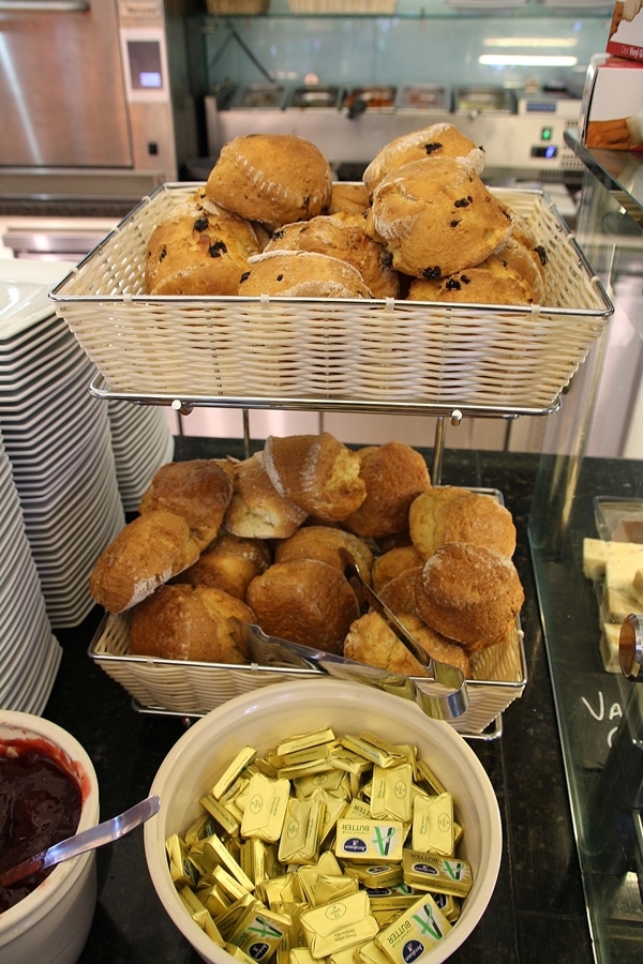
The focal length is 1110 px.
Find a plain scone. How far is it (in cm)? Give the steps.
Pixel: (271, 179)
Edges: (209, 175), (331, 182)
Apparent span = sqrt((331 - 209)^2 + (182 - 175)^2) = 122 px
Actual span ≈ 8.7 cm
Distance from the camera = focal length * actual span / apparent span = 1110 * 8.7 / 122 = 79.2 cm
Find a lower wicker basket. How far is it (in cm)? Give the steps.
Pixel: (234, 681)
Edges: (92, 659), (523, 684)
Apparent span = sqrt((523 - 92)^2 + (684 - 659)^2) = 432 px
Actual span ≈ 31.2 cm
Distance from the camera = focal length * actual span / apparent span = 1110 * 31.2 / 432 = 80.2 cm
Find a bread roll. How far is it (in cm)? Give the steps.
Pixel: (436, 217)
Edges: (371, 207), (509, 230)
Apparent span = sqrt((509 - 371)^2 + (230 - 207)^2) = 140 px
Actual span ≈ 9.0 cm
Distance from the camera = focal length * actual span / apparent span = 1110 * 9.0 / 140 = 71.4 cm
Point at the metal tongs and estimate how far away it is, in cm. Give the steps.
Pixel: (362, 672)
Edges: (236, 620), (467, 691)
Apparent span = sqrt((467 - 236)^2 + (691 - 620)^2) = 242 px
Actual span ≈ 16.5 cm
Distance from the camera = focal length * actual span / apparent span = 1110 * 16.5 / 242 = 75.7 cm
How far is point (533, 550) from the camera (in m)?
1.025
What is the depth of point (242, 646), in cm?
81.5
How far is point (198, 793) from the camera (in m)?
0.729
